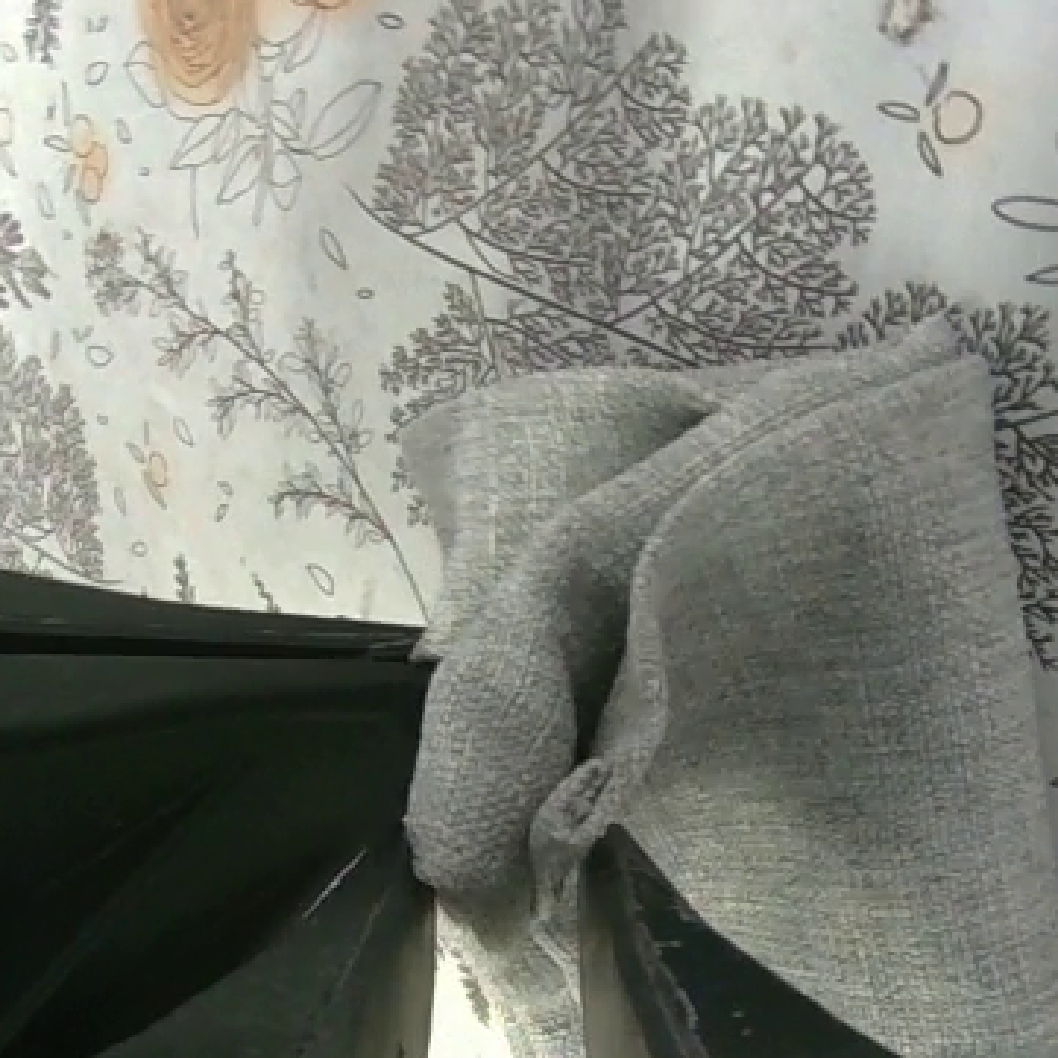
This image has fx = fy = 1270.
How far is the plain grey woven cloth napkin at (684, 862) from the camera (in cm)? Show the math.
Real size ≈ 6.6 cm
Opposite edges: (441, 895), (1046, 815)
Apparent size = √((1046 - 441)² + (895 - 815)²) = 610 px
Depth = focal length × real size / apparent size = 1270 × 6.6 / 610 = 13.7 cm
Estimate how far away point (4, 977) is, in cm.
13.2
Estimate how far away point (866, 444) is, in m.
0.127
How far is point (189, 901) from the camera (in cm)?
14.7
